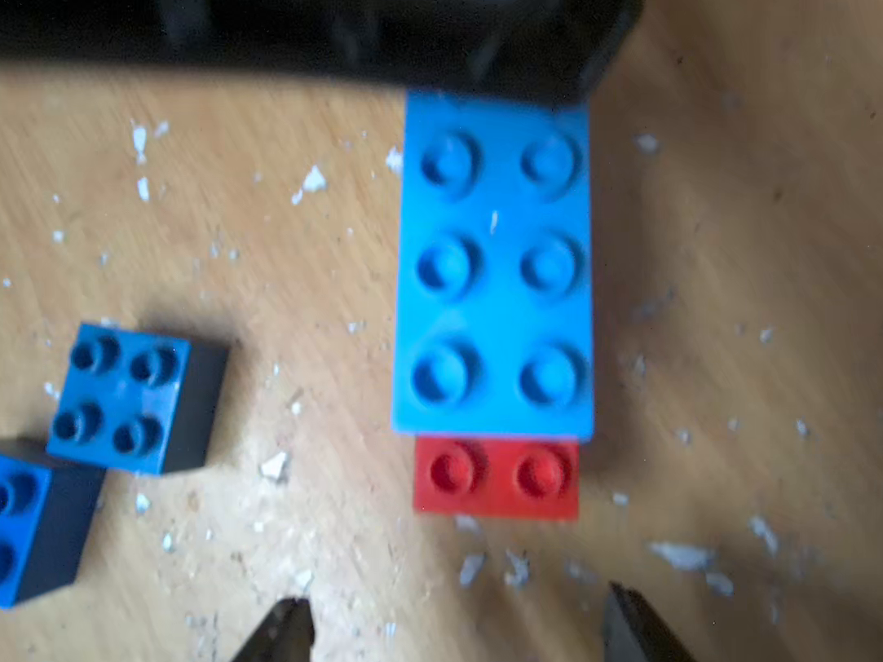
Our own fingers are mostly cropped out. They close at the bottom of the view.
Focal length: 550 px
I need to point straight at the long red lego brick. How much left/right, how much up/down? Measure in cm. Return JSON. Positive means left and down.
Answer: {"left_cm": -0.7, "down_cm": -1.9}
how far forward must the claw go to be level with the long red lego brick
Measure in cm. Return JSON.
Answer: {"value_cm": 1.4}
